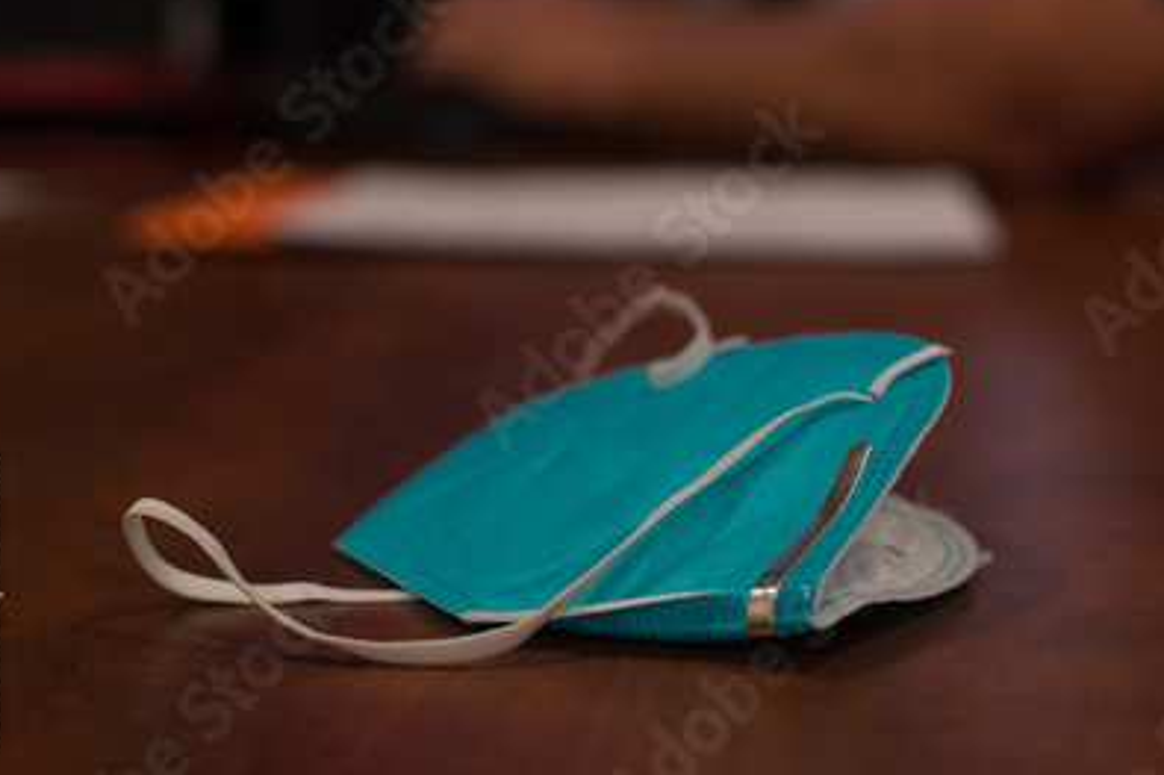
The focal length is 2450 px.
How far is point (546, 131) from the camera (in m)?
1.469
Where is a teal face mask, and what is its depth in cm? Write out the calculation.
Position in the image: (655, 502)
Edge pixels: (166, 584), (926, 431)
Span in pixels = sqrt((926 - 166)^2 + (584 - 431)^2) = 775 px
True span: about 19.0 cm
Depth = focal length * true span / span in pixels = 2450 * 19.0 / 775 = 60.1 cm
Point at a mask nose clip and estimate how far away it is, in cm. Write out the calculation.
Position in the image: (803, 543)
Edge pixels: (747, 632), (867, 446)
Span in pixels = sqrt((867 - 747)^2 + (632 - 446)^2) = 221 px
True span: about 5.1 cm
Depth = focal length * true span / span in pixels = 2450 * 5.1 / 221 = 56.5 cm
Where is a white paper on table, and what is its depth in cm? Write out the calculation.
Position in the image: (652, 213)
Edge pixels: (281, 213), (1000, 225)
Span in pixels = sqrt((1000 - 281)^2 + (225 - 213)^2) = 719 px
True span: about 30.5 cm
Depth = focal length * true span / span in pixels = 2450 * 30.5 / 719 = 103.9 cm
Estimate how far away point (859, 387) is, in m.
0.603
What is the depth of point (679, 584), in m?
0.574
